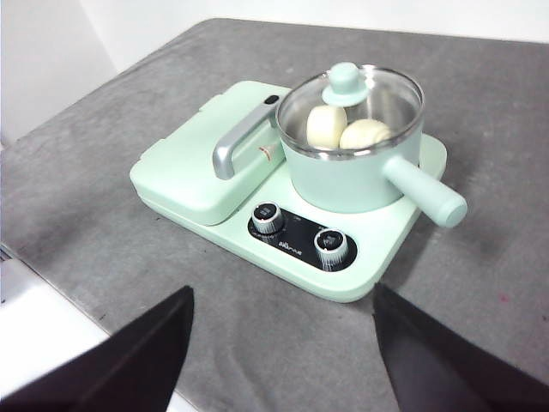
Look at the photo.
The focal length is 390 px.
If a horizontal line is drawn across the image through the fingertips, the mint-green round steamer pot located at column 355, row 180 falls above it.
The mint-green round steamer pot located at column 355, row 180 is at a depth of 39.3 cm.
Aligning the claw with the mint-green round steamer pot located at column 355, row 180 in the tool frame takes 7.5 cm to the right and 4.7 cm down.
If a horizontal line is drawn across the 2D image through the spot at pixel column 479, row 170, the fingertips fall below it.
